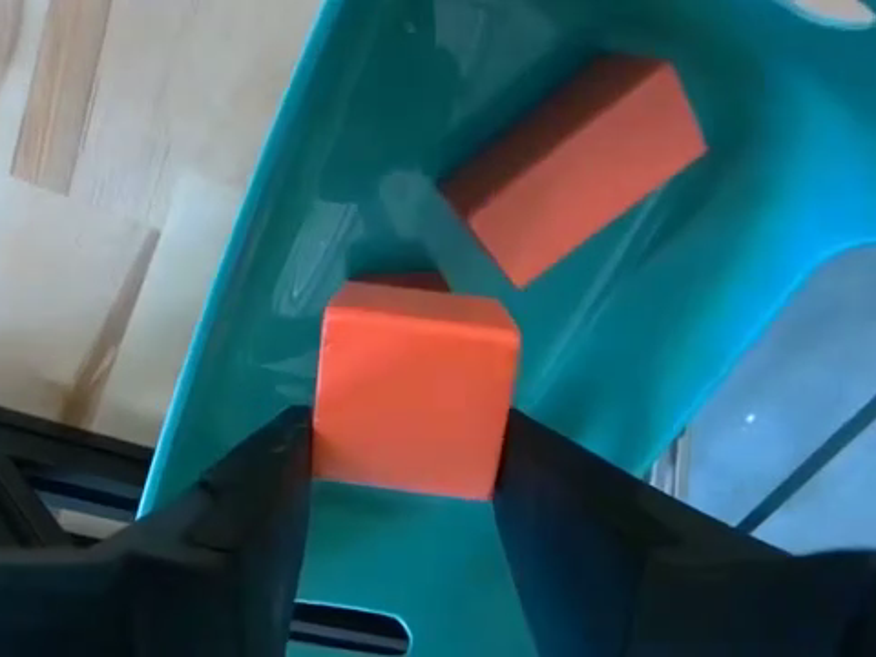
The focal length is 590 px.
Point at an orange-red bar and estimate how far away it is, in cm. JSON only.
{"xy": [577, 161], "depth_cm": 15.0}
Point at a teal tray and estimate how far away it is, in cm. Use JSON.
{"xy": [278, 239], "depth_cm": 18.1}
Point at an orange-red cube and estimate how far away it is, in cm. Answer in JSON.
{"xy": [417, 367], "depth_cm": 9.2}
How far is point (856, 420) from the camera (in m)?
1.241
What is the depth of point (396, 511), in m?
0.241
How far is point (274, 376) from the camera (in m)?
0.207
